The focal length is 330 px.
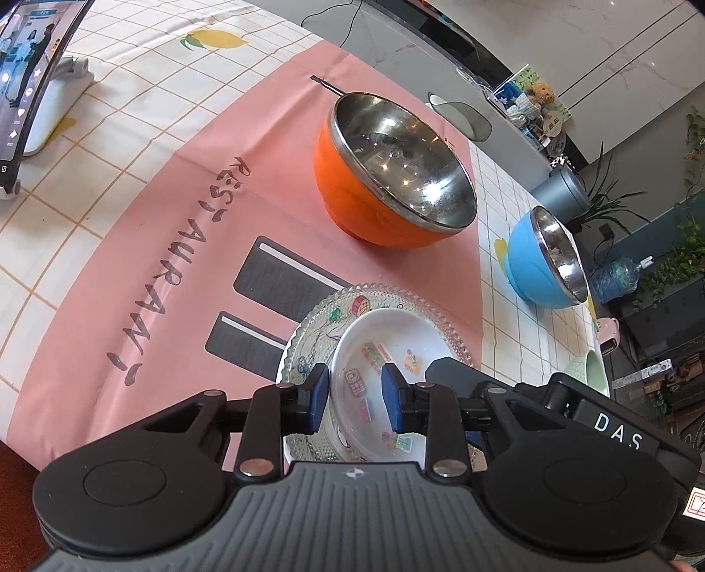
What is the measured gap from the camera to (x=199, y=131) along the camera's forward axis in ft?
0.642

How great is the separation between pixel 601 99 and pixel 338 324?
6.208ft

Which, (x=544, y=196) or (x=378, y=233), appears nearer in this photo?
(x=378, y=233)

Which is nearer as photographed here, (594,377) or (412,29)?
(594,377)

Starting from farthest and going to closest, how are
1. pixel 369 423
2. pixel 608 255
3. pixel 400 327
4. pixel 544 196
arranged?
pixel 608 255 → pixel 544 196 → pixel 400 327 → pixel 369 423

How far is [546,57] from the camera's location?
105.5 cm

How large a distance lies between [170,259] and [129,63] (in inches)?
8.21

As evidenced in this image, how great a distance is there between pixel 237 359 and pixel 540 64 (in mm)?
1759

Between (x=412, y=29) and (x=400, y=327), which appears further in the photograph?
(x=412, y=29)

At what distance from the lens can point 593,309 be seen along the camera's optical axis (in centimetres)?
52.6

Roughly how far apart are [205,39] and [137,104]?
0.146 metres

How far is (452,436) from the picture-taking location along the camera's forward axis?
71 mm

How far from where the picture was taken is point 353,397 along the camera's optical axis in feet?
0.518

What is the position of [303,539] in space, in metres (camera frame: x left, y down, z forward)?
(0.008, 0.039, 0.041)

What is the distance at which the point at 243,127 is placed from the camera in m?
0.219

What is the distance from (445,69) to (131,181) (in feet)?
4.512

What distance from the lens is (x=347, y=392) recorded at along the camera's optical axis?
157 mm

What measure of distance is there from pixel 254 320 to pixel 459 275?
0.193 m

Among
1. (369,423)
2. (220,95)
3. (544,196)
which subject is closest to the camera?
(369,423)

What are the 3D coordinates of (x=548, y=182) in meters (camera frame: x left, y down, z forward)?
(-0.926, -0.528, 1.303)

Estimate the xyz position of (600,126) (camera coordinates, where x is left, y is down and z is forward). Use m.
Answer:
(-1.336, -0.905, 1.224)

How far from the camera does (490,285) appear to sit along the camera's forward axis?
313mm

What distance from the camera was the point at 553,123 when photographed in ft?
4.175
